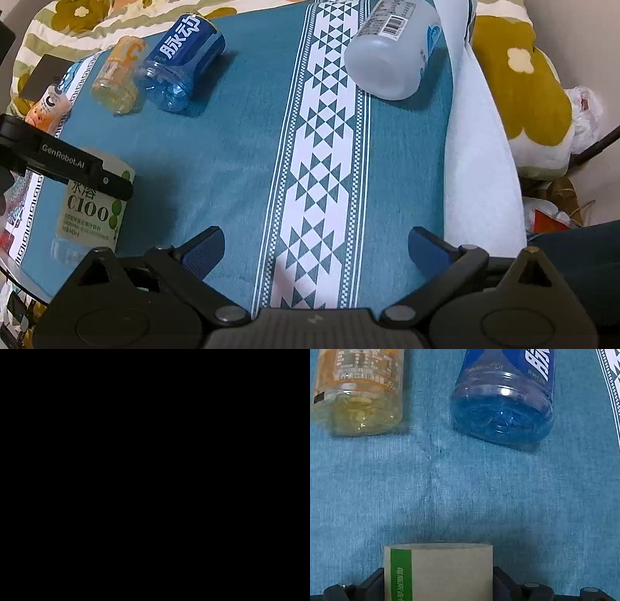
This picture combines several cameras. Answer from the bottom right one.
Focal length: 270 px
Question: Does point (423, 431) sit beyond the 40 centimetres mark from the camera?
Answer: no

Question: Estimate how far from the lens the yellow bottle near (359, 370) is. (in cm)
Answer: approx. 13.2 centimetres

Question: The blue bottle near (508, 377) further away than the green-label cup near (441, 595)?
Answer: yes

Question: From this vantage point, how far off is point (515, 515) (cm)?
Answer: approx. 18.7 centimetres

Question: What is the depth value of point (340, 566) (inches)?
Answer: approx. 6.4 inches

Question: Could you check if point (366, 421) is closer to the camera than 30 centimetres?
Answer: yes

